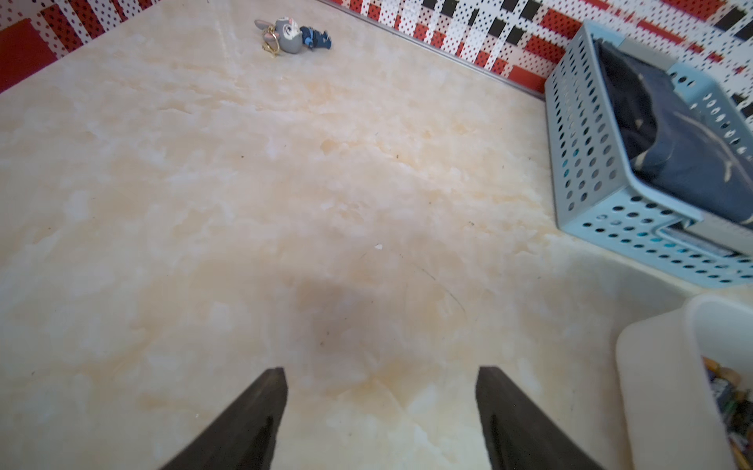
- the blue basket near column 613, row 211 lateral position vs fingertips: 8.3 inches to the right
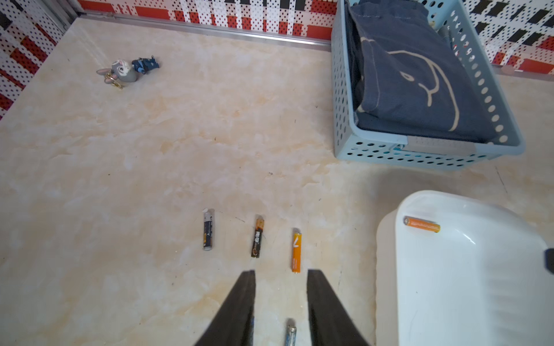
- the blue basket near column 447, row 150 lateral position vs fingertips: 7.5 inches to the right
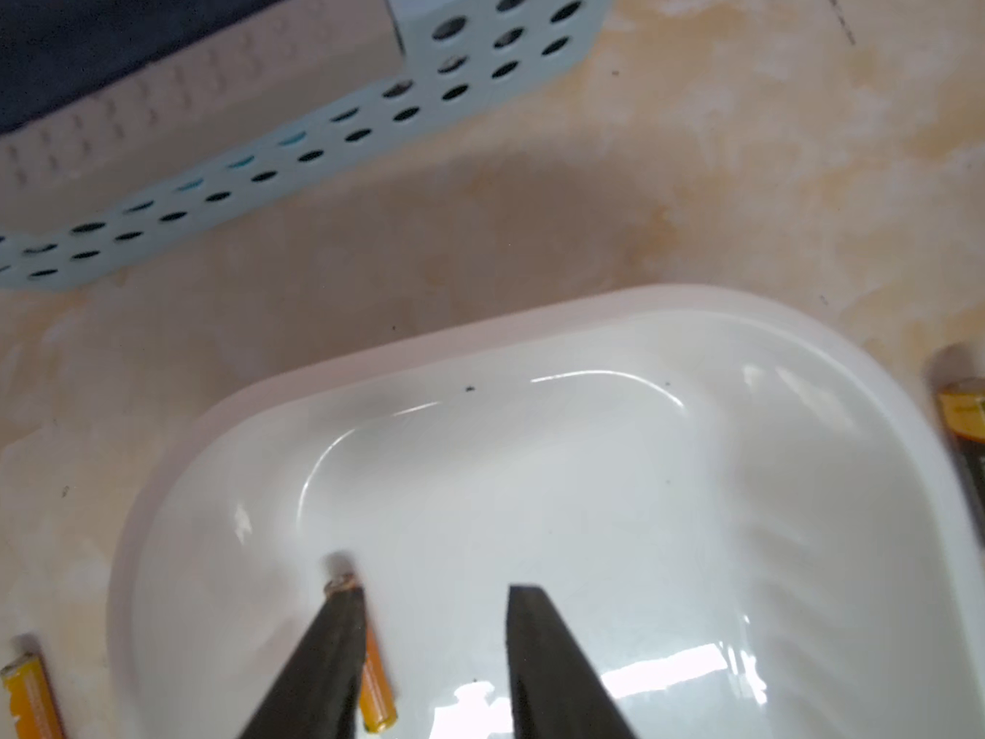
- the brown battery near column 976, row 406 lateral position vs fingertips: 6.0 inches to the right
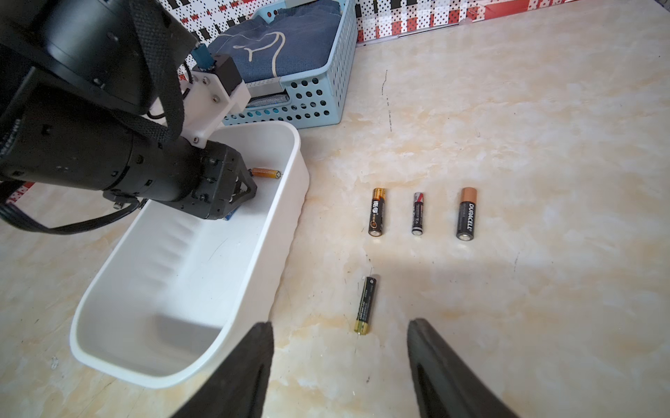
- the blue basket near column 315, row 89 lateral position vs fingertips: 1.3 inches to the left
